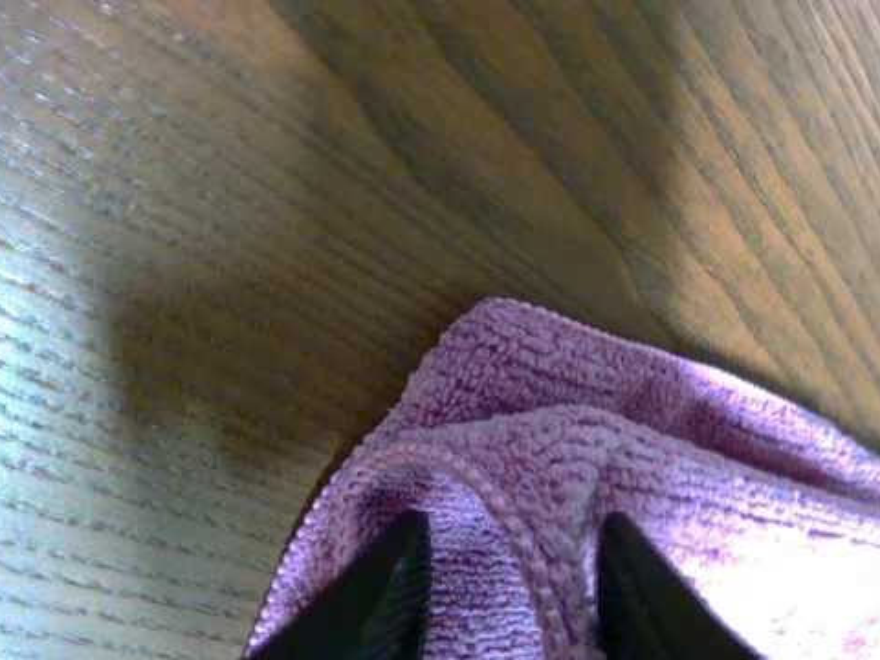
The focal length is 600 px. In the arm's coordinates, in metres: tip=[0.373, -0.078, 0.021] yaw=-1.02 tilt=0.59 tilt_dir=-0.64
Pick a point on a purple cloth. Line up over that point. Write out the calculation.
Purple cloth: pixel (554, 428)
Spot straight below the gripper: (503, 540)
Offset right in the picture: about 0.013 m
Offset up in the picture: about 0.014 m
Picture right, in the arm's axes = (cos(yaw), sin(yaw)) = (cos(-1.02), sin(-1.02)) = (0.523, -0.852)
Picture up, in the arm's axes = (-sin(yaw), cos(yaw)) = (0.852, 0.523)
Move = offset right * picture right + offset up * picture up = 0.013 * (0.523, -0.852) + 0.014 * (0.852, 0.523) = (0.019, -0.004) m
Goal = tip + move = (0.373, -0.078) + (0.019, -0.004) = (0.392, -0.082) m
Length of the move = sqrt(0.019^2 + (-0.004)^2) = 0.019 m
Lined up before the move (within 0.02 m)? 0.019 < 0.02, so yes
